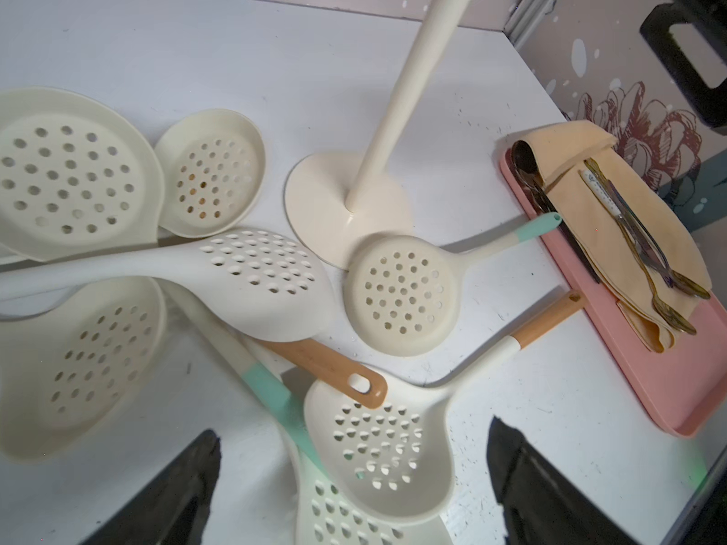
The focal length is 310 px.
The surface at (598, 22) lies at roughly 0.57m from the camera.
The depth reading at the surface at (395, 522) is 0.16m.
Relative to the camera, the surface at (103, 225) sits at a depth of 0.21m.
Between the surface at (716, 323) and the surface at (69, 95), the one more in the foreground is the surface at (69, 95).
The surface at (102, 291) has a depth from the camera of 0.21m.
